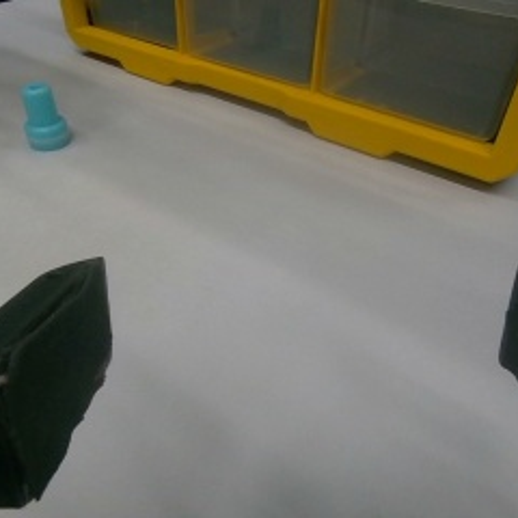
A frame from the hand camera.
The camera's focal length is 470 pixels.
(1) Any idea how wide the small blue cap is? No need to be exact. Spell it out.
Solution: two centimetres
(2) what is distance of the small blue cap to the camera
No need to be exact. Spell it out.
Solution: twenty-nine centimetres
